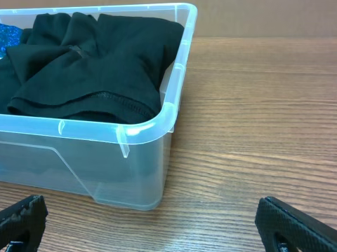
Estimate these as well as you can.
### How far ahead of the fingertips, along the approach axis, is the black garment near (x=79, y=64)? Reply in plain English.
About 13.4 centimeters.

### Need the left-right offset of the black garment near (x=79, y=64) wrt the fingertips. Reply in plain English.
Just about 6.4 centimeters left.

